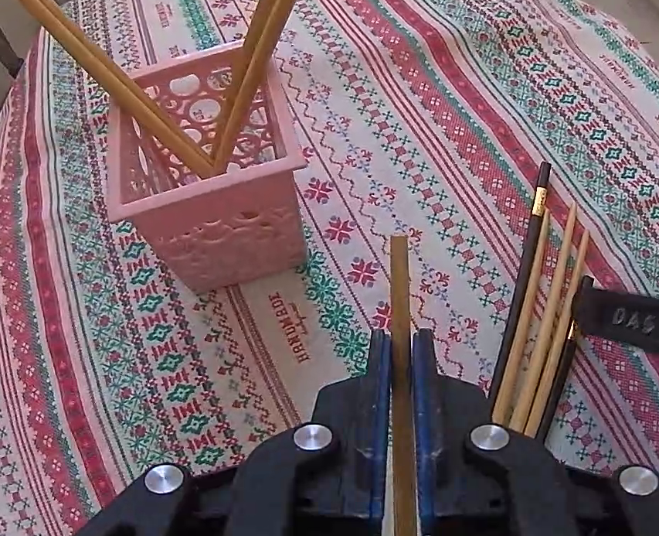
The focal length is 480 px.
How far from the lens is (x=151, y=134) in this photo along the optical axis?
0.195 meters

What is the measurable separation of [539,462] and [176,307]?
0.224m

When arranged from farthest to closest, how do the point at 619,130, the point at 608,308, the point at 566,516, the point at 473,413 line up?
1. the point at 619,130
2. the point at 608,308
3. the point at 473,413
4. the point at 566,516

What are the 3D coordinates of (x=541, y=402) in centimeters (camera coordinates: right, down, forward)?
(10.6, 7.1, 22.1)

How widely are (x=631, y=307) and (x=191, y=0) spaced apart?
15.28 inches

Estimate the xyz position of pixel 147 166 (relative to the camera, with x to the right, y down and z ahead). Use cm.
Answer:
(-8.4, -4.4, 20.3)

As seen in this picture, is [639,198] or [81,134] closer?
[639,198]

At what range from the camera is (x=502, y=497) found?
6.4cm

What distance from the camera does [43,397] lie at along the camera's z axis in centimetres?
23.9

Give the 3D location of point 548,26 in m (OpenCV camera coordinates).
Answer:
(0.173, -0.195, 0.320)

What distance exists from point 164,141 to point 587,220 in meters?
0.242

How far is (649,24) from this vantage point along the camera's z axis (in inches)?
27.26

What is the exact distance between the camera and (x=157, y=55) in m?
0.324

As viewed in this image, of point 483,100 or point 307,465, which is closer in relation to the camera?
point 307,465

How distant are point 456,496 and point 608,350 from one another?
0.213 metres

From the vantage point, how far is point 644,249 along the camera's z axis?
252 millimetres

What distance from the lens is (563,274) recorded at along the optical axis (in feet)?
0.803

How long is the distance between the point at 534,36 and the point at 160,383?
357 millimetres

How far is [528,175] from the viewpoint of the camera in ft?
0.902

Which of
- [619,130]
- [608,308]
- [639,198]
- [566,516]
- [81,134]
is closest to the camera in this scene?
[566,516]

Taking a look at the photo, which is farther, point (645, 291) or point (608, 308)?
point (645, 291)

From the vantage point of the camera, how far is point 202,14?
0.337 metres

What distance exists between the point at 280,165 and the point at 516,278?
0.153 meters
